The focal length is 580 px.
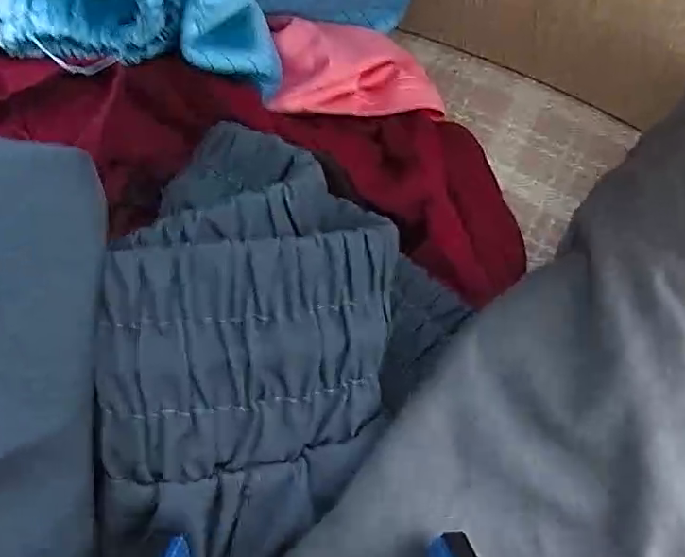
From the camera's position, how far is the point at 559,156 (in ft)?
0.663

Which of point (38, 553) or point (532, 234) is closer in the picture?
point (38, 553)

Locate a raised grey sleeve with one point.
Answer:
[636, 406]

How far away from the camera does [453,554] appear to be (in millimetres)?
103

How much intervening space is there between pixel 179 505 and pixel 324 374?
0.044 metres

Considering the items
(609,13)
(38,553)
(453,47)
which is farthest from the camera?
(453,47)

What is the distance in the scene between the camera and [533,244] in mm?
192

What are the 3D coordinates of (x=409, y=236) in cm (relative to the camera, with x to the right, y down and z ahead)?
(2.1, -1.3, 17.9)

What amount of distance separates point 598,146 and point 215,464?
174 mm

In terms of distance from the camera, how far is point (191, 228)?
0.417 ft

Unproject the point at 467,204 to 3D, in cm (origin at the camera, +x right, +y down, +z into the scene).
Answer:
(4.1, -2.5, 18.7)

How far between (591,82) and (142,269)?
182 mm

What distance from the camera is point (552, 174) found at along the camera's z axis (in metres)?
0.200

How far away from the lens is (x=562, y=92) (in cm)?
21.4

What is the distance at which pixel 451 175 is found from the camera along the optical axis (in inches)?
7.46

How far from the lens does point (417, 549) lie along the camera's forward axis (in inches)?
4.57

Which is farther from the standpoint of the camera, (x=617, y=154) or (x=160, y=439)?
(x=617, y=154)

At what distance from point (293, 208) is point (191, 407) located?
0.169 feet
